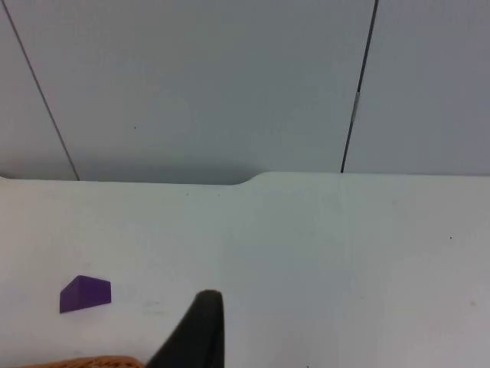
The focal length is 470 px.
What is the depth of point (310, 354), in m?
0.510
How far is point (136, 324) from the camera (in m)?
0.540
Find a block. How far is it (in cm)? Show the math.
Position in the image: (85, 294)
Opposite edges: (59, 296), (110, 286)
Span in pixels = √((110 - 59)² + (296 - 286)²) = 52 px
Physical span ≈ 6.0 cm
Depth = focal length · physical span / span in pixels = 470 · 6.0 / 52 = 54.2 cm
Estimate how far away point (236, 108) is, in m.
0.608
